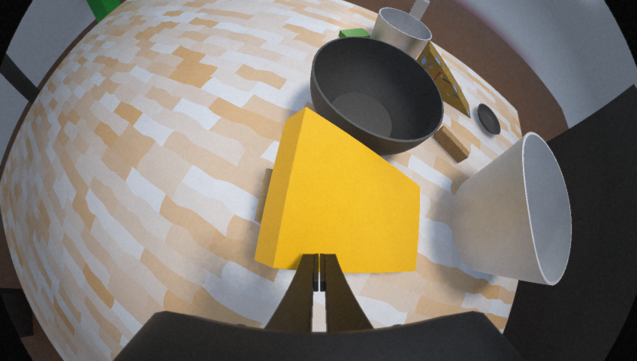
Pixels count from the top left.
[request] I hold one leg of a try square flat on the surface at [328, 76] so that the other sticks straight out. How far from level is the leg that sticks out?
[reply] Approximately 26°
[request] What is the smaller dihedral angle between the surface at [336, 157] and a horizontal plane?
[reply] Approximately 32°
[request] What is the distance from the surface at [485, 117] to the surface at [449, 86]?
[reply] Approximately 5.8 in
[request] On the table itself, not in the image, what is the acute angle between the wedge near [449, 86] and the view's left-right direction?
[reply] Approximately 20°
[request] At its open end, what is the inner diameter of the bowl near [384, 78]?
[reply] Approximately 6.1 in
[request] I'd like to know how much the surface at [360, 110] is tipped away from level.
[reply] Approximately 0°
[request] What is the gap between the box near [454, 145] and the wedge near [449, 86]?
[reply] Approximately 3.6 in
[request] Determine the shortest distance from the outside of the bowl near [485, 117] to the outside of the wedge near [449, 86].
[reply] Approximately 0.7 in
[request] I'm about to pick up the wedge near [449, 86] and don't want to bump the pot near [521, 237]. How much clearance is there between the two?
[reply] Approximately 5.2 in
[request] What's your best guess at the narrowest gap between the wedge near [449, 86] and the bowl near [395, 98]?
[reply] Approximately 2.8 in
